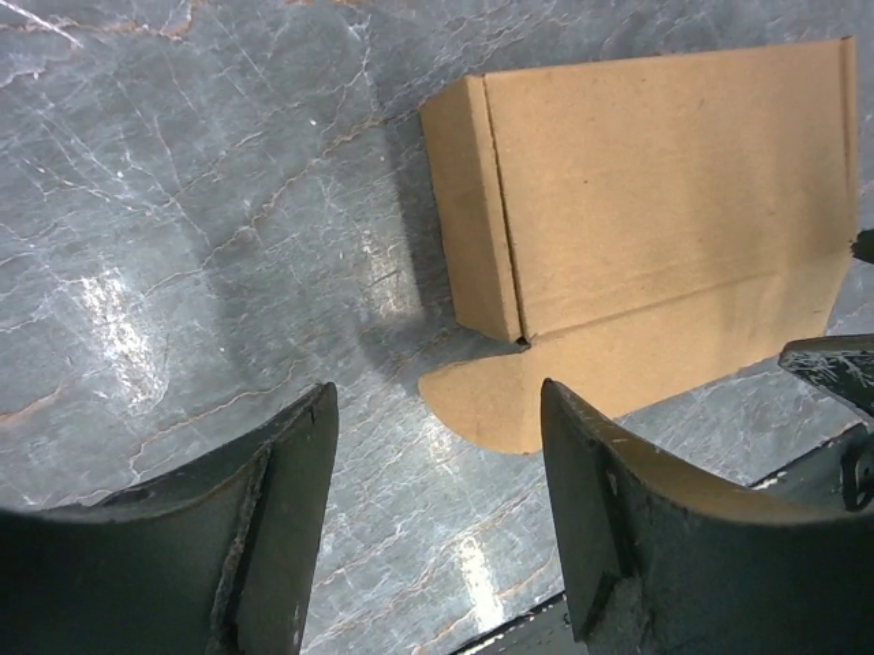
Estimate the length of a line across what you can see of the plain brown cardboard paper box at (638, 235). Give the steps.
Actual size ≈ 13.2 cm
Edge pixels: (622, 60), (654, 401)
Apparent size = sqrt((654 - 622)^2 + (401 - 60)^2) = 342 px
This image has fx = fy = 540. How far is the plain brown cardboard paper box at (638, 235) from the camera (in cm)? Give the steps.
Distance from the camera = focal length * actual size / apparent size = 540 * 13.2 / 342 = 20.8 cm
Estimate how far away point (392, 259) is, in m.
0.22
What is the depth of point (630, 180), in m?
0.20
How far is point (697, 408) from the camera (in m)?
0.30
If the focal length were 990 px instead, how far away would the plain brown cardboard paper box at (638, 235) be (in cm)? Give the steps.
Distance from the camera = focal length * actual size / apparent size = 990 * 13.2 / 342 = 38.2 cm
